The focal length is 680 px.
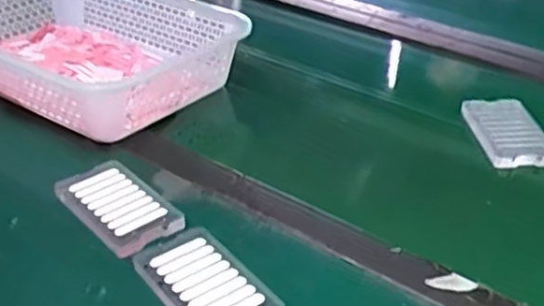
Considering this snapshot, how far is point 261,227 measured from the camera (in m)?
0.603

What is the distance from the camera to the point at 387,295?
1.754 ft

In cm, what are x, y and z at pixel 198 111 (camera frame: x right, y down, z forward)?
(-8.9, -4.9, 82.2)

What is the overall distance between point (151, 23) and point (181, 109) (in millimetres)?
185

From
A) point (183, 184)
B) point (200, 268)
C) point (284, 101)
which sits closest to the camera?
point (200, 268)

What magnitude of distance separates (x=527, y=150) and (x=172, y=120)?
0.393 m

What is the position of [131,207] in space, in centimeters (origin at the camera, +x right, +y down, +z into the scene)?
(-12.7, 4.9, 61.0)

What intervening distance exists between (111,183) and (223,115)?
0.244m

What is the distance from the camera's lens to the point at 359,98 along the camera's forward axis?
84.7 cm

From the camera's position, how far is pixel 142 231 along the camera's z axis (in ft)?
1.926

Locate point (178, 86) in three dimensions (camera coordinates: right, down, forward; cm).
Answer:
(-10.4, -7.4, 76.0)

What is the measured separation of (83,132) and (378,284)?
1.164 feet

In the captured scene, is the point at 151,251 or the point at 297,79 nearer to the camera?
the point at 151,251

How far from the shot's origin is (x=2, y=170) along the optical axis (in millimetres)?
730

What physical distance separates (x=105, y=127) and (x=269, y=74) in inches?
10.18

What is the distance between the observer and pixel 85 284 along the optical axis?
0.552 m

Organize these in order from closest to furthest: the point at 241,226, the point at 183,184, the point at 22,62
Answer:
the point at 241,226, the point at 183,184, the point at 22,62

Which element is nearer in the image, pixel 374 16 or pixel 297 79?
pixel 297 79

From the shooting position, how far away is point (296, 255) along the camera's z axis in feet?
1.854

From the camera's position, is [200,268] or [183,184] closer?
[200,268]

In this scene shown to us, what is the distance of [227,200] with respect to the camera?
2.111ft

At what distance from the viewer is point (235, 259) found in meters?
0.555

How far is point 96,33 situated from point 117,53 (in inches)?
3.18
